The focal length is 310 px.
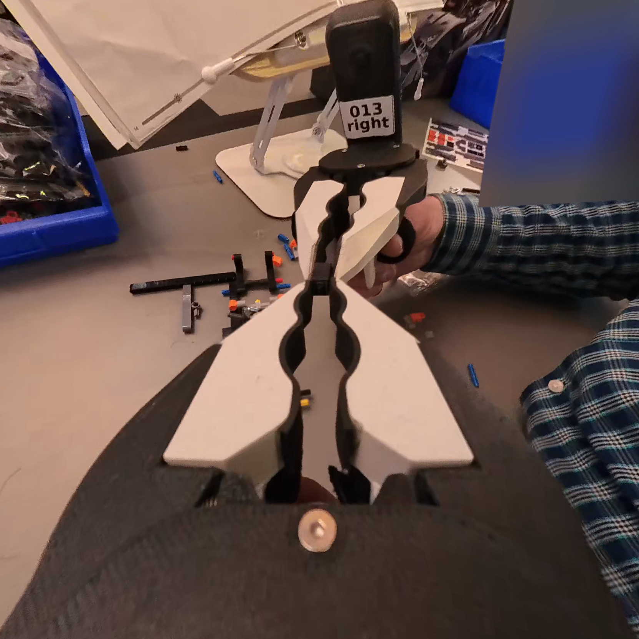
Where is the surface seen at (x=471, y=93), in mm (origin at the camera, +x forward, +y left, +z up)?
(623, -310, 461)

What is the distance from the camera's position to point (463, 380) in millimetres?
82

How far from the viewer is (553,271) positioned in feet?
1.083

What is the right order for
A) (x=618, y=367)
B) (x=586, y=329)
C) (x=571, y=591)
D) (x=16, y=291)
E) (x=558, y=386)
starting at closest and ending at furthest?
(x=571, y=591), (x=618, y=367), (x=558, y=386), (x=16, y=291), (x=586, y=329)

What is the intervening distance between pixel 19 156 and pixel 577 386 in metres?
0.492

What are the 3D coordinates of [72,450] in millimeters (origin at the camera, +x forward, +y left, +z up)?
(232, 184, -97)

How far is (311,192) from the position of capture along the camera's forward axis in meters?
0.210

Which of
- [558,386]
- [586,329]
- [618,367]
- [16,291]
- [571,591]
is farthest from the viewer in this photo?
[586,329]

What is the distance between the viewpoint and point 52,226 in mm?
279

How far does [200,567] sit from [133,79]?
1.053 ft

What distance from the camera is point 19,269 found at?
1.007 feet

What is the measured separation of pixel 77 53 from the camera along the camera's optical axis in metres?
0.223

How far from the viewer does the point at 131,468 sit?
0.062 m

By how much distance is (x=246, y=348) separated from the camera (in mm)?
93

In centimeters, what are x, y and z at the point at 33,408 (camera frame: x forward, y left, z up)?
(24.3, 22.3, -6.9)

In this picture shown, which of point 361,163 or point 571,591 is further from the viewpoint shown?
point 361,163

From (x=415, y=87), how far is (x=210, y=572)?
0.826m

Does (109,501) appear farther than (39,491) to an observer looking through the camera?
No

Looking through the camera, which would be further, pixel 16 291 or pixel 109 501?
pixel 16 291

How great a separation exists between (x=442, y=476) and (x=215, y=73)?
12.04 inches

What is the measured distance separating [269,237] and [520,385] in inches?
12.71

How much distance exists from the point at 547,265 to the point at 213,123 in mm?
522

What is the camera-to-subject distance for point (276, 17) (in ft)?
0.827
